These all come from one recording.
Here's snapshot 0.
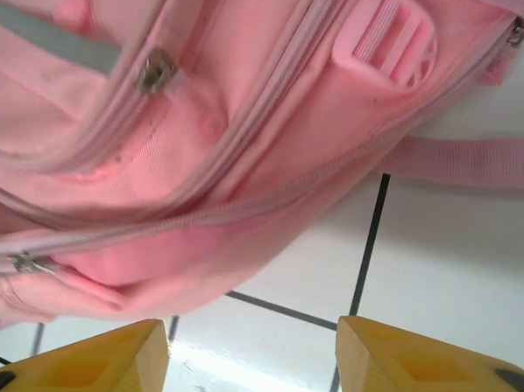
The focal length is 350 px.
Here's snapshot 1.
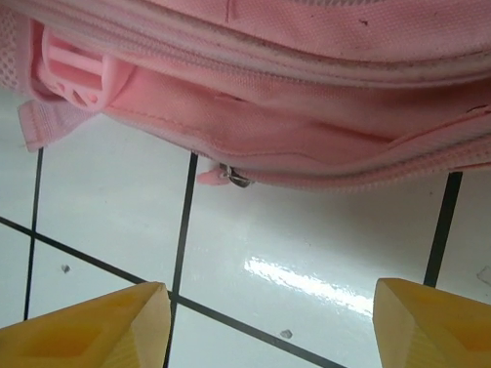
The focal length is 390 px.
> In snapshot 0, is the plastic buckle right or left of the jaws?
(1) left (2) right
(2) right
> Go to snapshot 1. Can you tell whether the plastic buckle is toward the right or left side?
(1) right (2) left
(2) left
